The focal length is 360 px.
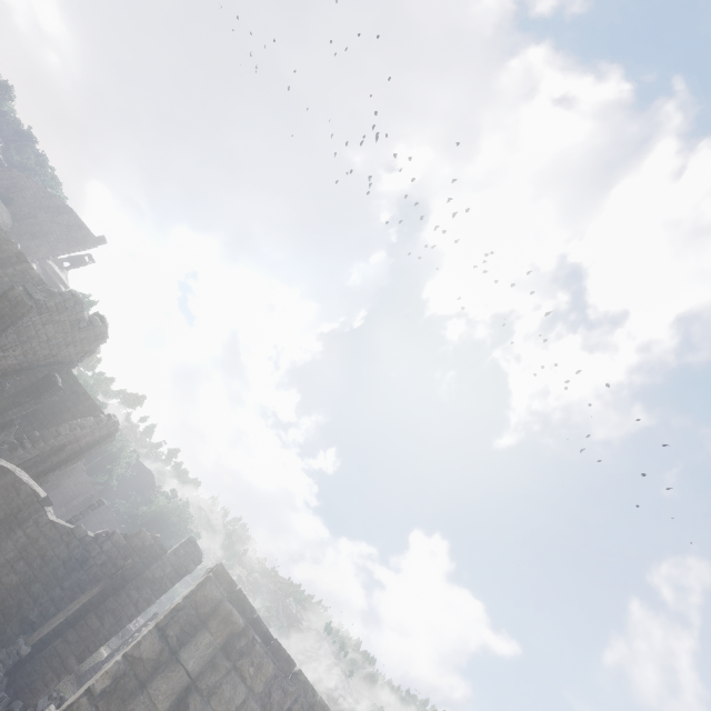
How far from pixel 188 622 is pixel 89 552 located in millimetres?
11440

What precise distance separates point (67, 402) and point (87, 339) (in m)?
14.5

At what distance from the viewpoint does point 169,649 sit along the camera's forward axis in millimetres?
7047

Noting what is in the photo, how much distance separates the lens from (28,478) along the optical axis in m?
15.6

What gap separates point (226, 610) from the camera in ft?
24.7

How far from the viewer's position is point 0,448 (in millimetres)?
17594

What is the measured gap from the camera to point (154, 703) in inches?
252

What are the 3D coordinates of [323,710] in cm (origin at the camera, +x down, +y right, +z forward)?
(756, -67, 757)

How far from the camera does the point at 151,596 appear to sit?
15258 millimetres

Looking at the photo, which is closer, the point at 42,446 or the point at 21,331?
the point at 21,331

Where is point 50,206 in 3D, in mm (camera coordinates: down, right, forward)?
(-20779, -42408, 49438)

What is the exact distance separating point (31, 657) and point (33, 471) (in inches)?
482

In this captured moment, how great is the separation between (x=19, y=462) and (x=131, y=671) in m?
19.1

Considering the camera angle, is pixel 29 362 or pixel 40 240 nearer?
pixel 29 362

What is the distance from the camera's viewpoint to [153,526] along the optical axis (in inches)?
1622

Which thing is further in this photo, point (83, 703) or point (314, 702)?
point (314, 702)

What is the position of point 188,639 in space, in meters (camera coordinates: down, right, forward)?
(5.78, -3.40, 7.24)

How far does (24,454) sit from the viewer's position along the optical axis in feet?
62.6

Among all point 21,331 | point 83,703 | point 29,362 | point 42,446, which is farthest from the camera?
point 42,446

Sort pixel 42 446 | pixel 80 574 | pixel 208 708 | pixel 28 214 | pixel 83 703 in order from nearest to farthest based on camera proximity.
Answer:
pixel 83 703 → pixel 208 708 → pixel 80 574 → pixel 42 446 → pixel 28 214

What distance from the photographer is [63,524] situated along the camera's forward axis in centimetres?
1514

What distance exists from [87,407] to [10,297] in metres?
18.0

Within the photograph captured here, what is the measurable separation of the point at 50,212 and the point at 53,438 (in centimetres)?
4629
